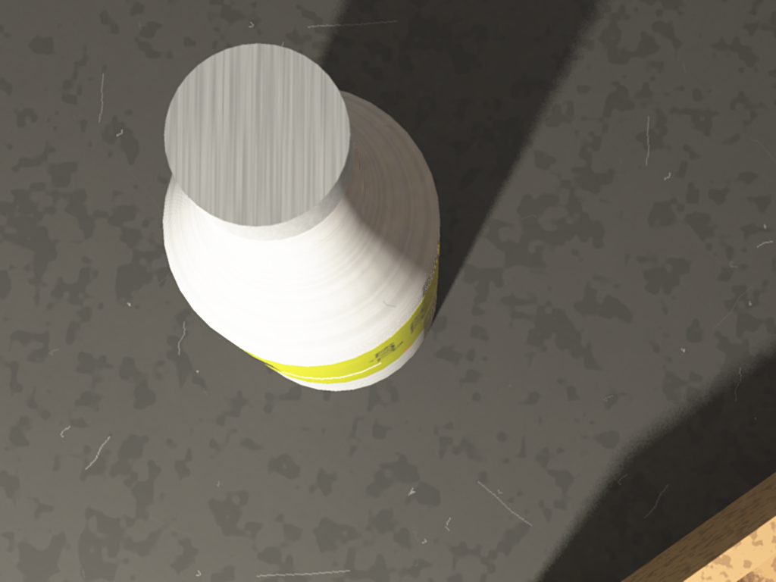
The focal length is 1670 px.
Measured from the camera, the spot at pixel [371, 176] is 32.5 cm away.
Of the two, the spot at pixel [291, 235] and the spot at pixel [181, 69], the one nearest the camera is the spot at pixel [291, 235].
Of the spot at pixel [775, 305] and the bottle at [299, 218], the one with the larger depth is the spot at pixel [775, 305].
From the viewpoint of this photo, the spot at pixel [742, 28] is 50.5 cm away.
Looking through the camera, the spot at pixel [164, 167] is about 50.4 cm away.
The spot at pixel [300, 507] is at a depth of 49.2 cm.
Straight-line distance, the spot at pixel [181, 69] to the bottle at [299, 218]: 24.9 cm.
